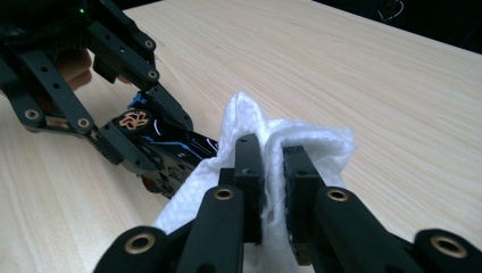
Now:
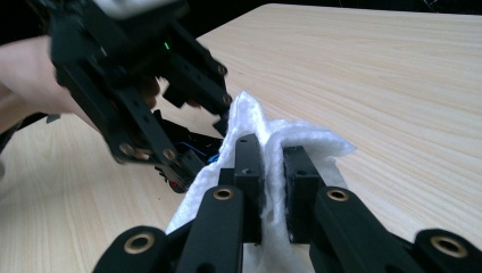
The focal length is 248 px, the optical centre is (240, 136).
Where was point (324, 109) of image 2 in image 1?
[300, 98]
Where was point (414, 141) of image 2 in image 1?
[376, 139]
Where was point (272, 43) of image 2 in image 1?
[252, 23]
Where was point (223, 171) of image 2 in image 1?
on the gripper
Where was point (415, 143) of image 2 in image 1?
[376, 141]
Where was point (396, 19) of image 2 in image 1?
[367, 27]
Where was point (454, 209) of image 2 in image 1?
[402, 200]
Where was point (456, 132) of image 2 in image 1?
[408, 136]
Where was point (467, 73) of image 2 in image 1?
[420, 87]
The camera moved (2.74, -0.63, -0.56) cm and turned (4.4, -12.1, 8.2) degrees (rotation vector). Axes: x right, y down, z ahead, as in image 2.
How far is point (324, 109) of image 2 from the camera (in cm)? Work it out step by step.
In image 1: (300, 98)
Lens distortion: small
With the camera's turn undone = (300, 98) rotated by (-4.4, 12.1, -8.2) degrees = (353, 103)
Disparity in x = 353 - 324 = 29 px
Pixels from centre = 353 - 240 = 113 px
Depth = (focal length · move right - pixels from centre · move ahead) / disparity = (248 · 2.74 - 113 · (-0.56)) / 29 = (679.52 - (-63.28)) / 29 = 742.8 / 29 = 25.6 cm
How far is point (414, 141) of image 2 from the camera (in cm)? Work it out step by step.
In image 1: (376, 139)
Lens distortion: small
With the camera's turn undone = (376, 139) rotated by (-4.4, 12.1, -8.2) degrees = (455, 133)
Disparity in x = 455 - 414 = 41 px
Pixels from centre = 455 - 240 = 215 px
Depth = (focal length · move right - pixels from centre · move ahead) / disparity = (248 · 2.74 - 215 · (-0.56)) / 41 = (679.52 - (-120.4)) / 41 = 799.92 / 41 = 19.5 cm
